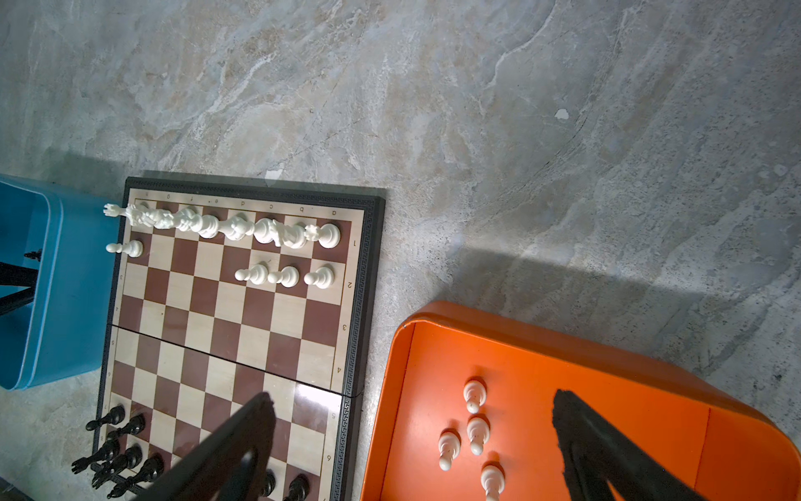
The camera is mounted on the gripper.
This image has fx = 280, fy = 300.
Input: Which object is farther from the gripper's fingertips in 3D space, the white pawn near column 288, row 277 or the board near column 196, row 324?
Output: The board
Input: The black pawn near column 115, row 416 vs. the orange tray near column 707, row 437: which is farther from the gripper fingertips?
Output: The black pawn
